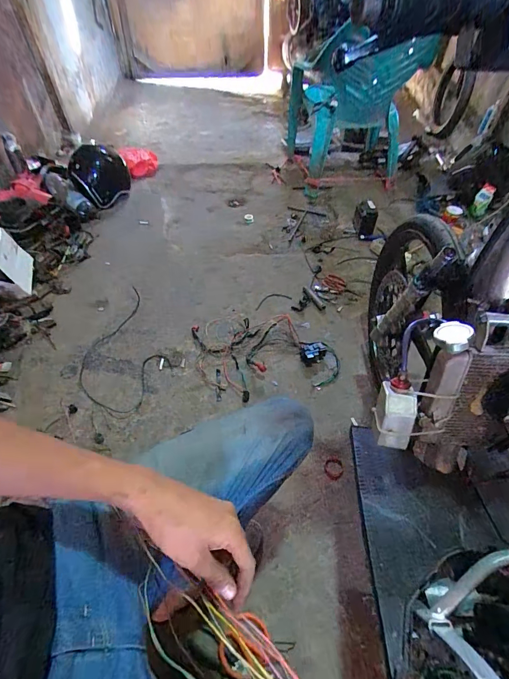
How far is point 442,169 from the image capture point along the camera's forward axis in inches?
83.75

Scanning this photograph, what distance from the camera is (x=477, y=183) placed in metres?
1.74

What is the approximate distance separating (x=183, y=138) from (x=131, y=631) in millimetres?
2769

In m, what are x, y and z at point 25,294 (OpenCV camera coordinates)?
(-0.789, -0.154, 1.258)

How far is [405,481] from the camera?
67.7 centimetres

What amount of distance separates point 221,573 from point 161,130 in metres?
2.68

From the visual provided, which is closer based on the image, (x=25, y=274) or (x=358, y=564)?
(x=358, y=564)

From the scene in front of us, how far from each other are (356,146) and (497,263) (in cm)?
194.6

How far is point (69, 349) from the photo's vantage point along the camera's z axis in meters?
1.17

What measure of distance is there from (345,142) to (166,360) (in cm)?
175.5

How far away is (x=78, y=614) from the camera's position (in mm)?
362

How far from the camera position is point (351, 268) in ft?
4.88

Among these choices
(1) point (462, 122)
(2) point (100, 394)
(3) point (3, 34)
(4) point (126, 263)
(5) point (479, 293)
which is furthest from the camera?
(1) point (462, 122)

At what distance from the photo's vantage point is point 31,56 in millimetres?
2082

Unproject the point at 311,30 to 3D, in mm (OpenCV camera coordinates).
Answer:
(349, -1872, 2287)

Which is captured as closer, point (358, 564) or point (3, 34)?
point (358, 564)

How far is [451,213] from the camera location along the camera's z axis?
5.265 feet

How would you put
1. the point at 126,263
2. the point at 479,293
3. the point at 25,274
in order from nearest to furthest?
the point at 479,293
the point at 25,274
the point at 126,263

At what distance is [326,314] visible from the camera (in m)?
1.33

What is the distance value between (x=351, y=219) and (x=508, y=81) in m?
1.09

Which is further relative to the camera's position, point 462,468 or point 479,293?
point 462,468

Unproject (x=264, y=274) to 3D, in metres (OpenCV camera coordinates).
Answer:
(0.040, -0.263, 1.469)

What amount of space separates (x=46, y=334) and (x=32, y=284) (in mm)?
253
